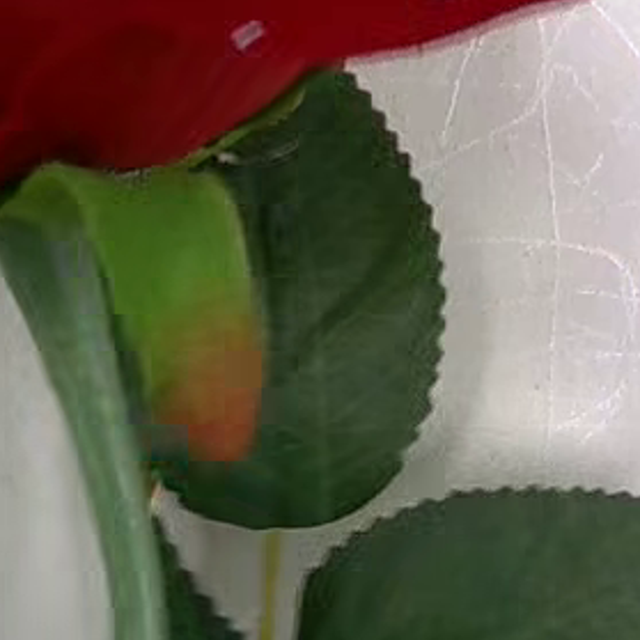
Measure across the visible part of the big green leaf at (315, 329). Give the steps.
Real size ≈ 5.8 cm
Endpoints: (266, 528), (371, 103)
Size in pixels = √((371 − 266)² + (528 − 103)²) = 438 px
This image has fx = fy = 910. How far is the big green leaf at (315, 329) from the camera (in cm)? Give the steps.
Depth = focal length × real size / size in pixels = 910 × 5.8 / 438 = 12.1 cm
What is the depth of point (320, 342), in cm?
11.5
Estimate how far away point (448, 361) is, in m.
0.12
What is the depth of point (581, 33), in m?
0.12
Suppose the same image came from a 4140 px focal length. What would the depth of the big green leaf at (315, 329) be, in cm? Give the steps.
Depth = focal length × real size / size in pixels = 4140 × 5.8 / 438 = 54.8 cm
